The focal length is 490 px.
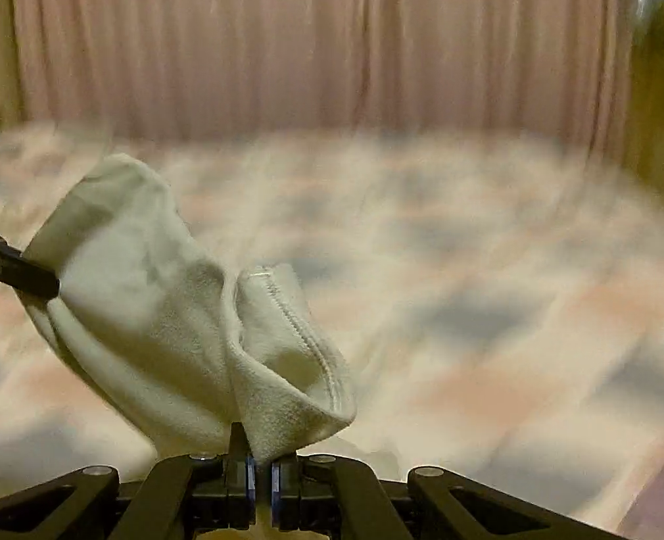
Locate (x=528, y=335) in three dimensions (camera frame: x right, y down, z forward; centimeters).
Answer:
(25.5, 7.7, 60.1)

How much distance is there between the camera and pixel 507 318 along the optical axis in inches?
25.04

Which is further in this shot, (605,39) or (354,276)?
(605,39)

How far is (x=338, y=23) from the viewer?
1.726 metres

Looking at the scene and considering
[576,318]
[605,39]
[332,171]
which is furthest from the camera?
[605,39]

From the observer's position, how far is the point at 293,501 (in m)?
0.089

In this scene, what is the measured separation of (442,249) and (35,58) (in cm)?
186.1

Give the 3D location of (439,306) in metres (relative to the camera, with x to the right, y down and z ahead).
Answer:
(0.148, 0.047, 0.671)

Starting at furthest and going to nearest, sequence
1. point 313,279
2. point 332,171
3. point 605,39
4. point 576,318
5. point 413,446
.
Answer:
point 605,39 > point 332,171 > point 313,279 > point 576,318 > point 413,446

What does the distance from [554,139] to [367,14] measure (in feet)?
2.946

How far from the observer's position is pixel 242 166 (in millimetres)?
1204

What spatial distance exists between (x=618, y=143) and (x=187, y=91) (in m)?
1.793

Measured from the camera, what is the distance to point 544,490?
39.9cm

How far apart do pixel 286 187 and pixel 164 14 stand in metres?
1.152

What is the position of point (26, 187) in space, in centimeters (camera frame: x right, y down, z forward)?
(-64.2, -19.7, 91.3)

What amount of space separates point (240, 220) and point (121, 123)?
1268 mm

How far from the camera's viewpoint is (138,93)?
1.808 metres

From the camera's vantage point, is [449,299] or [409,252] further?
[409,252]

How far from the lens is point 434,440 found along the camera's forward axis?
0.460 metres

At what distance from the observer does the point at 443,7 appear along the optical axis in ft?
5.542

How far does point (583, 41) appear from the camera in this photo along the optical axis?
1.695 m

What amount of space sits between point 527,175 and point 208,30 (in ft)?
4.207

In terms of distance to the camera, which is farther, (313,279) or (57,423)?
(313,279)
